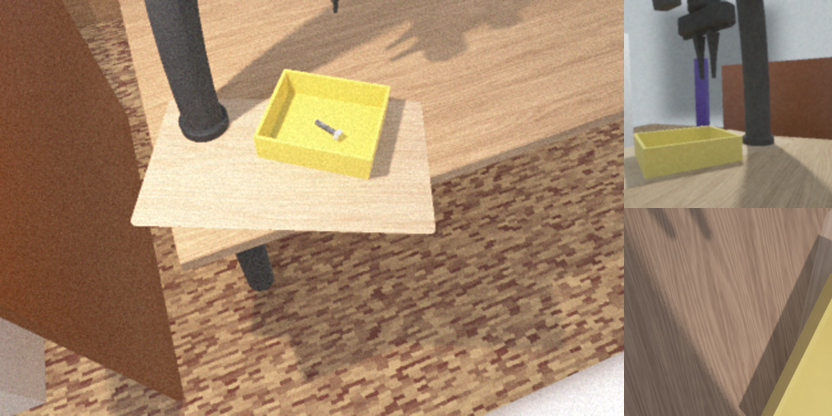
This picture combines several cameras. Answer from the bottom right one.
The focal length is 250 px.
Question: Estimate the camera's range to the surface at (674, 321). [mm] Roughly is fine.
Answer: 287 mm

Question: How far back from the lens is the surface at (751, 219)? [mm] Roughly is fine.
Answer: 263 mm

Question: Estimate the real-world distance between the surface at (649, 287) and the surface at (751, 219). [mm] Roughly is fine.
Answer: 132 mm

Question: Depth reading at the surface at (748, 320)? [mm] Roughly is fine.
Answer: 274 mm

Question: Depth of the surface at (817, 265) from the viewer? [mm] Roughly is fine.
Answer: 257 mm

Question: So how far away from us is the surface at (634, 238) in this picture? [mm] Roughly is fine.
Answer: 284 mm

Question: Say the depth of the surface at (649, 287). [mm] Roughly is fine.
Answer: 287 mm

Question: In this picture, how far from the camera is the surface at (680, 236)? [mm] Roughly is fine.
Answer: 276 mm

